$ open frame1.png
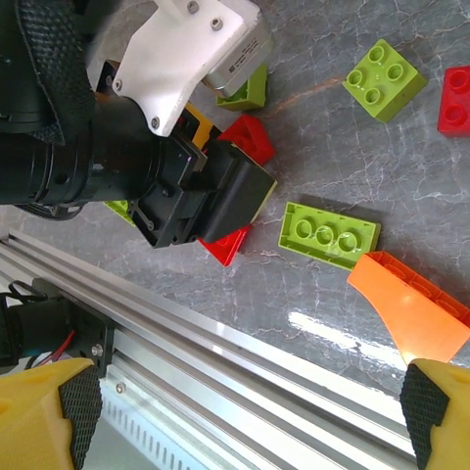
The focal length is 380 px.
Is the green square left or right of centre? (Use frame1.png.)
Right.
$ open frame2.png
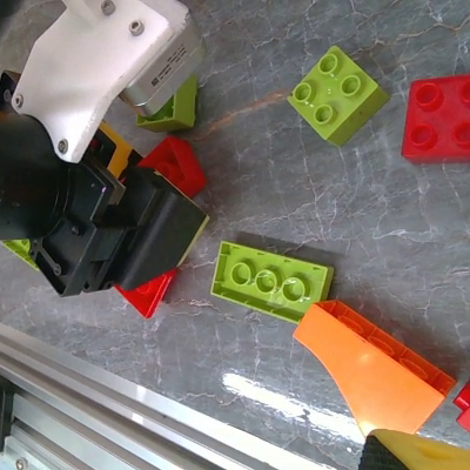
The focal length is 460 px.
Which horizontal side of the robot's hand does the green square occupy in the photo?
Right.
